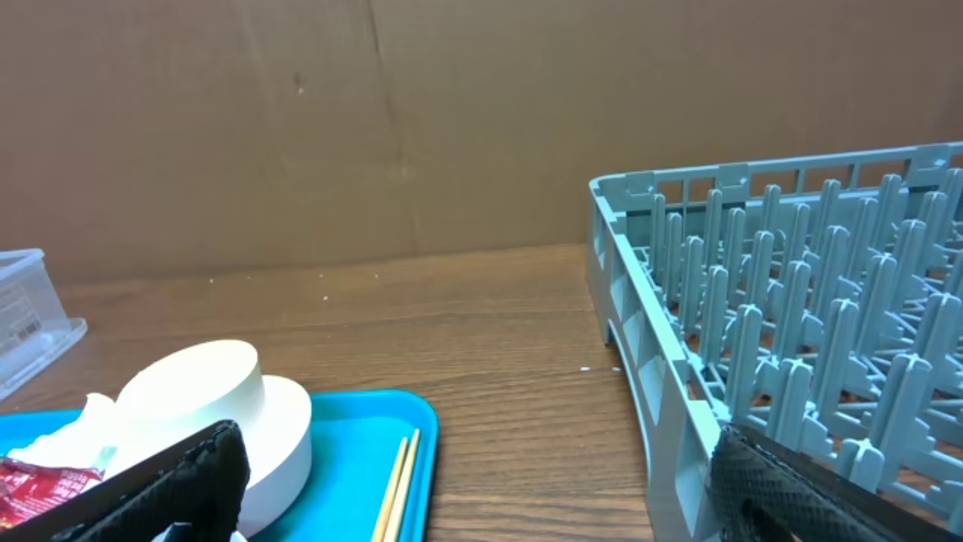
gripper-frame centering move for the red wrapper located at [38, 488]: left: 29cm / down: 19cm
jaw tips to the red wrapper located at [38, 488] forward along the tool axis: 15cm
